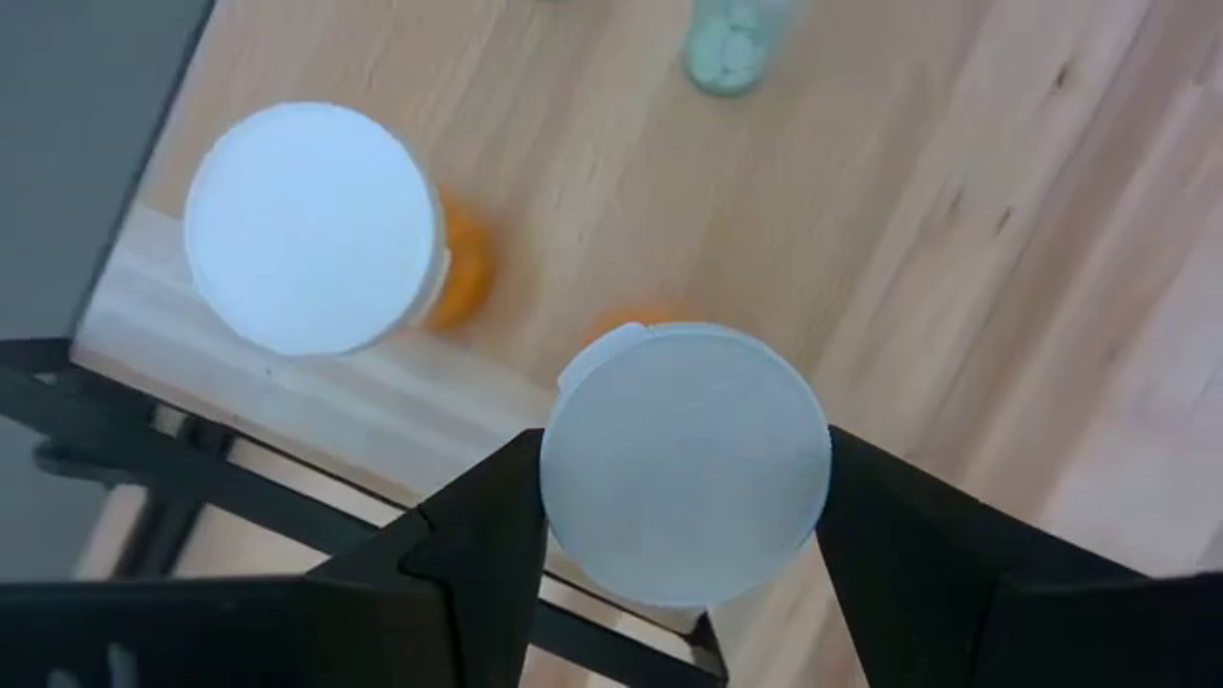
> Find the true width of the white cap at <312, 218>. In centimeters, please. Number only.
4.4
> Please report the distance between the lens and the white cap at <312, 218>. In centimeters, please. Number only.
10.7
